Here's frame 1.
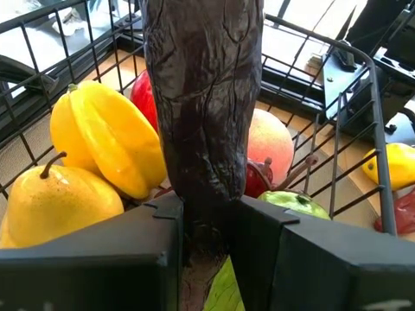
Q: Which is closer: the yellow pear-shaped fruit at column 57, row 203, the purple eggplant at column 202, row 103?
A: The purple eggplant is nearer the lens.
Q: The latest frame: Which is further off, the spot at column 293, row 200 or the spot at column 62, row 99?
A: The spot at column 62, row 99, it's more distant.
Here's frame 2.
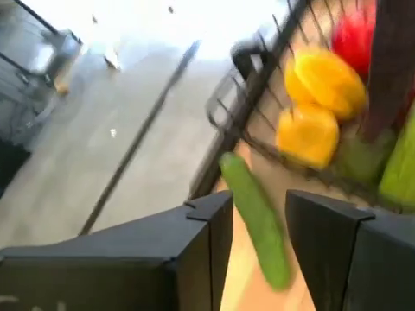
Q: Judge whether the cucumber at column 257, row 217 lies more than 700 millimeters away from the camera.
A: Nope.
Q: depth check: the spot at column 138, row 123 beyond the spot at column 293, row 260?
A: Yep.
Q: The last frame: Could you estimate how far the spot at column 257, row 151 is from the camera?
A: It's about 381 millimeters away.
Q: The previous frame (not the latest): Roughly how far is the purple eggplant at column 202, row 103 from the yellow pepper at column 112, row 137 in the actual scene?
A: Around 130 millimeters, point to point.
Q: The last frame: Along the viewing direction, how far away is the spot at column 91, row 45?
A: The camera is 2732 millimeters from the spot at column 91, row 45.
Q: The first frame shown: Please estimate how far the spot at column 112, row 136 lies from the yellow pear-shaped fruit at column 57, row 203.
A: approx 65 millimeters
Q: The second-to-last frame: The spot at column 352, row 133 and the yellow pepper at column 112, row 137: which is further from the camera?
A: The spot at column 352, row 133 is the more distant one.
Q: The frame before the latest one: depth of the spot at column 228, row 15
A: Somewhere near 71 millimeters.
